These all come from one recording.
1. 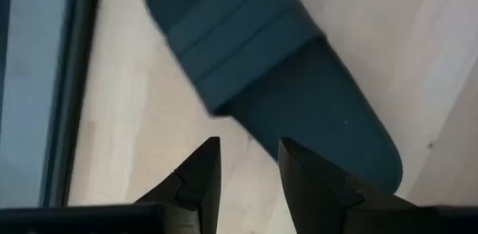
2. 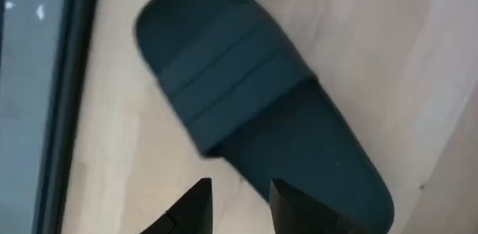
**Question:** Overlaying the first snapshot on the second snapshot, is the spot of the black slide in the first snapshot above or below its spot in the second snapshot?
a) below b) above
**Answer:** b)

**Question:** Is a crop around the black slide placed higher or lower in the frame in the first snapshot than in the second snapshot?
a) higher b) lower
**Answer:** a)

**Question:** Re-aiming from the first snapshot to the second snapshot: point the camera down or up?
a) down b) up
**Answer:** b)

